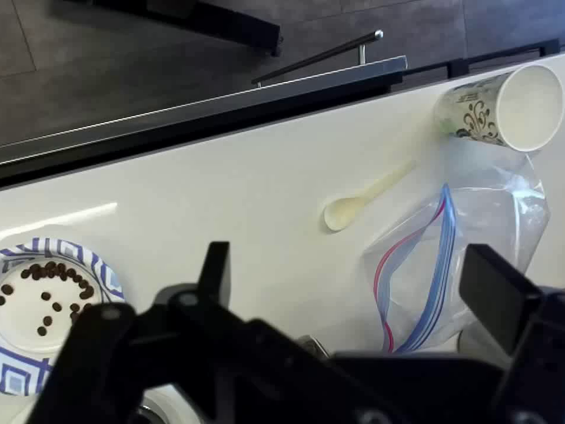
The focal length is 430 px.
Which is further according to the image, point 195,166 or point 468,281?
point 195,166

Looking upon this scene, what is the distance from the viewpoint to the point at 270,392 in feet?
0.262

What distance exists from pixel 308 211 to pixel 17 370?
0.343 meters

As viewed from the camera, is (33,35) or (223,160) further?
(33,35)

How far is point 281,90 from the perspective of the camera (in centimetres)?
50.5

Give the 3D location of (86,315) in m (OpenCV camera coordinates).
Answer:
(-0.048, 0.025, 0.104)

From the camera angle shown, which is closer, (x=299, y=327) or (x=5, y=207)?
(x=5, y=207)

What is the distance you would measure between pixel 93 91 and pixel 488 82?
106.1cm

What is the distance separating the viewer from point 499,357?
1.899 ft

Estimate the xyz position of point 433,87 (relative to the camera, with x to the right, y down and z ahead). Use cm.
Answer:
(18.5, -15.3, 54.1)

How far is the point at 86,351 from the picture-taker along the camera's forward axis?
0.092m

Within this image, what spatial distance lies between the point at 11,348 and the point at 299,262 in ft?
1.044

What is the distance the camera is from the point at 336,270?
21.32 inches

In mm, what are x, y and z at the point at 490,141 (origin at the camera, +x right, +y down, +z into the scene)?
(226, -77, 482)

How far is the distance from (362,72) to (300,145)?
12.6 centimetres

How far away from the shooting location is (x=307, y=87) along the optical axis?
51.0cm

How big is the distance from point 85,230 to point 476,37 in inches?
65.31

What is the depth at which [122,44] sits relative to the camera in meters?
1.195

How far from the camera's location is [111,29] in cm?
117.9

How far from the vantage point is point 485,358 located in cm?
59.9

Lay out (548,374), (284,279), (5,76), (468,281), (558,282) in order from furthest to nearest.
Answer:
(5,76) > (558,282) > (284,279) > (468,281) > (548,374)

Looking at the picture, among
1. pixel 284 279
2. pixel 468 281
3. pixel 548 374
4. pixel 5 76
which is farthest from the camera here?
pixel 5 76

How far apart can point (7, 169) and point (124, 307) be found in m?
0.404
